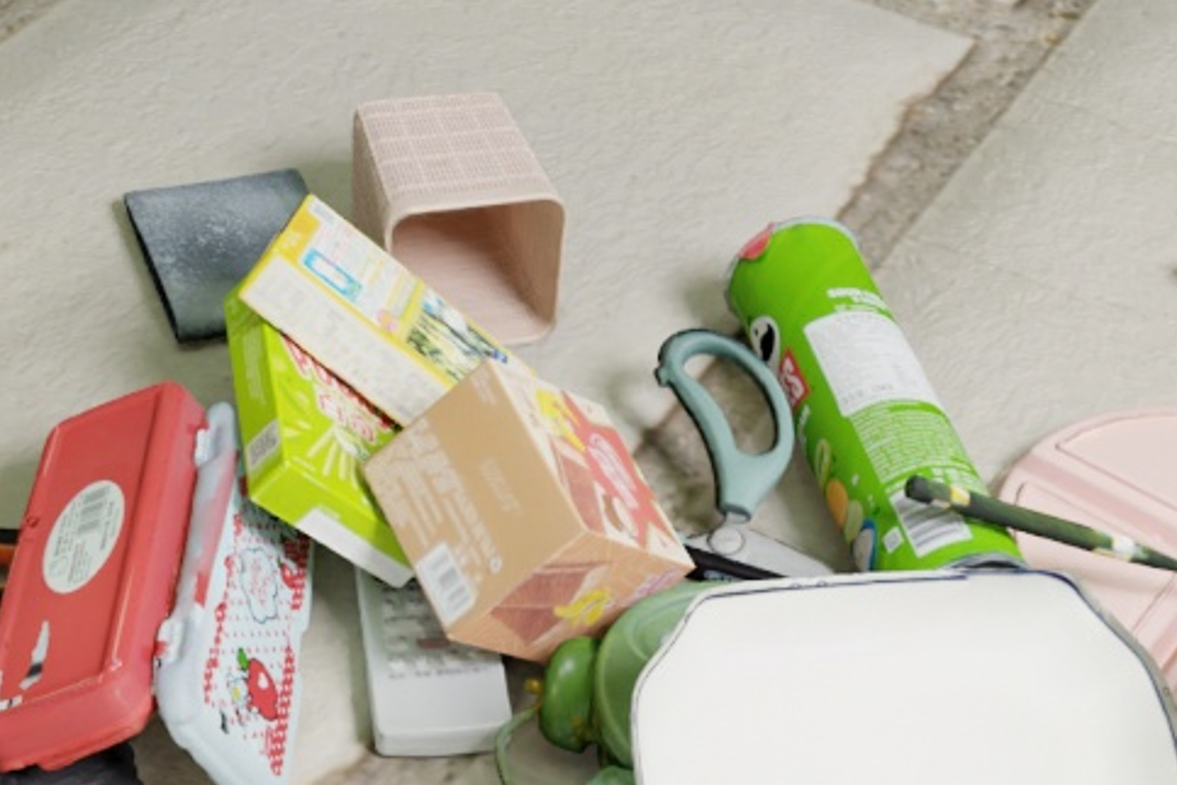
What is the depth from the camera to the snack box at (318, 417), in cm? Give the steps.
Edges: (241, 285), (405, 584)
Actual span across the view: about 15.0 cm
Span in pixels = sqrt((405 - 241)^2 + (584 - 285)^2) = 341 px
Focal length: about 2240 px
Depth = focal length * actual span / span in pixels = 2240 * 15.0 / 341 = 98.5 cm
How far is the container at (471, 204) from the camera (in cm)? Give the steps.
Edges: (498, 96), (498, 341)
Actual span across the view: about 12.2 cm
Span in pixels = 341 - 96 = 245 px
Depth = focal length * actual span / span in pixels = 2240 * 12.2 / 245 = 111.5 cm
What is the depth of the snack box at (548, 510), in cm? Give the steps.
Edges: (454, 384), (593, 633)
Actual span across the view: about 12.0 cm
Span in pixels = sqrt((593 - 454)^2 + (633 - 384)^2) = 285 px
Depth = focal length * actual span / span in pixels = 2240 * 12.0 / 285 = 94.3 cm
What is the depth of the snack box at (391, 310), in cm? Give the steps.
Edges: (269, 244), (453, 387)
Actual span across the view: about 10.6 cm
Span in pixels = sqrt((453 - 269)^2 + (387 - 244)^2) = 233 px
Depth = focal length * actual span / span in pixels = 2240 * 10.6 / 233 = 101.9 cm
